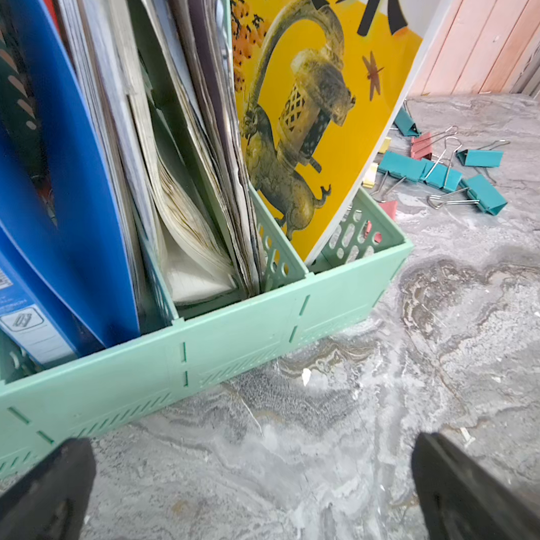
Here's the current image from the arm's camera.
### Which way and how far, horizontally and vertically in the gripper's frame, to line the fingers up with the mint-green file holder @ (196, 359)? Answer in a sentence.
Move the gripper 3.3 cm to the left and 5.3 cm down.

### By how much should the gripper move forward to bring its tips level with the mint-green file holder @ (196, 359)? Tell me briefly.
The mint-green file holder @ (196, 359): 8.9 cm.

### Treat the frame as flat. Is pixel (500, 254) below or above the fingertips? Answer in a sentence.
In the frame, pixel (500, 254) is above the fingertips.

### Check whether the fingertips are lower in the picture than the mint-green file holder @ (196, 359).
Yes.

